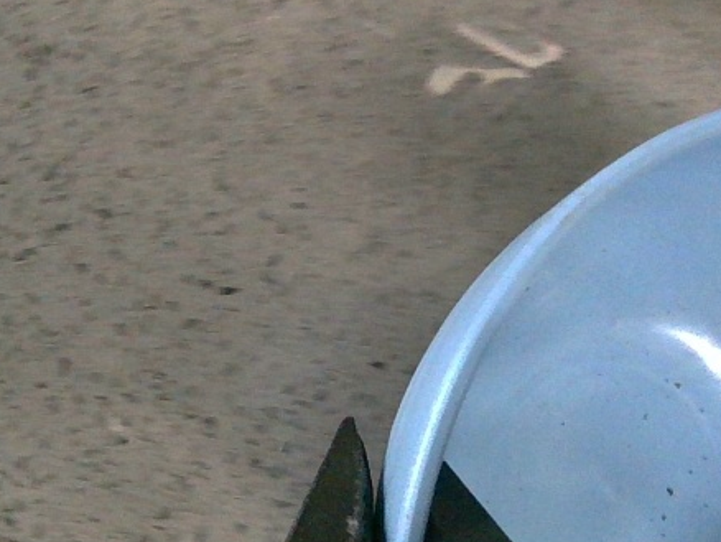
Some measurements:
Q: Camera distance of the spot at column 585, row 353?
A: 0.131 metres
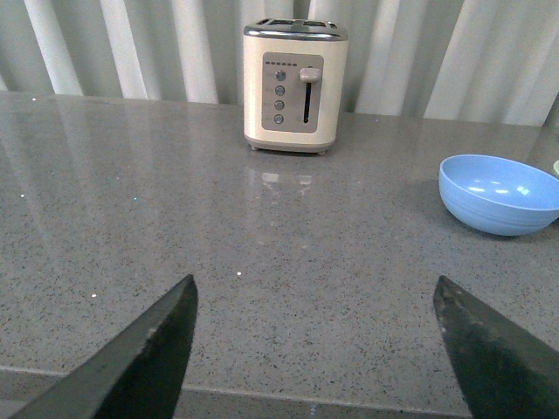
Q: Camera distance of the spot at column 509, row 207?
A: 0.339 metres
